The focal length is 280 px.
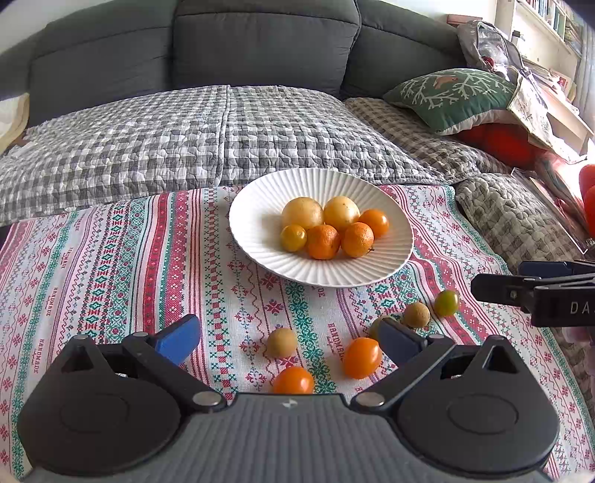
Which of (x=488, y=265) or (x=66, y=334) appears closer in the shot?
(x=66, y=334)

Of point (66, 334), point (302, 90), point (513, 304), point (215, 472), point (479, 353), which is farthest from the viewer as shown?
point (302, 90)

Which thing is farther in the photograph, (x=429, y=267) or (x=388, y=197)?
(x=388, y=197)

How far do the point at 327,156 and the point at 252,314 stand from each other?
0.941 ft

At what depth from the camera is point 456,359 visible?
0.255 ft

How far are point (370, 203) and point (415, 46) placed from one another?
2.761ft

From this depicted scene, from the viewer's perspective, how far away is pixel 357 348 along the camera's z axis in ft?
0.71

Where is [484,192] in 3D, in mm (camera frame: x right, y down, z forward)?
(346, -109, 394)

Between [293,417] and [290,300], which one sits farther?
[290,300]

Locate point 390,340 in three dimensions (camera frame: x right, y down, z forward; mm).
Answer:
(47, 40, 119)

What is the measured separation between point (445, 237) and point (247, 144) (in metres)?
0.33

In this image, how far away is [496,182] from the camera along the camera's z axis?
1.311 feet

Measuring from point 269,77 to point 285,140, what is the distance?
1.542 ft

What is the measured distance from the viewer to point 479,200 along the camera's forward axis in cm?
39.8

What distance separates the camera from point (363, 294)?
0.929 ft

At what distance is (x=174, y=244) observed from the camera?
31.3 cm

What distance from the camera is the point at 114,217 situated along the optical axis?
1.081ft

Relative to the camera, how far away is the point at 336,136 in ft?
1.48

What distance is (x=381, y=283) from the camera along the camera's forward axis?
290 millimetres

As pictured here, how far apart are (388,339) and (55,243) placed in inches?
16.60

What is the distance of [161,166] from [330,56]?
2.237 ft

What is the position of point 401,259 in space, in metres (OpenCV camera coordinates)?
(0.115, 0.006, 0.271)

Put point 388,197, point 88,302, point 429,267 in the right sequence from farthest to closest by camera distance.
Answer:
point 388,197, point 429,267, point 88,302
